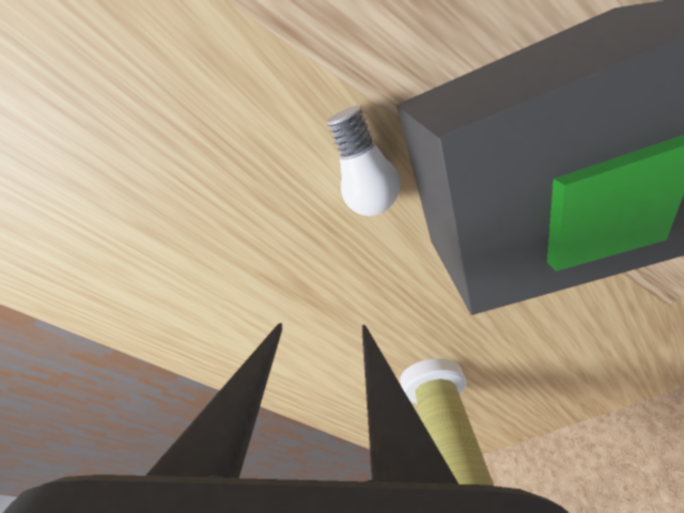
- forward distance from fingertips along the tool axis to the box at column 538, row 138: 2.9 cm
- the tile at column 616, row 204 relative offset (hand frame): Right: 14.4 cm, up: 5.4 cm and forward: 2.9 cm
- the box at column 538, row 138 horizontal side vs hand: Right
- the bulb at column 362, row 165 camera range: 18.8 cm
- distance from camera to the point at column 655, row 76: 11.3 cm
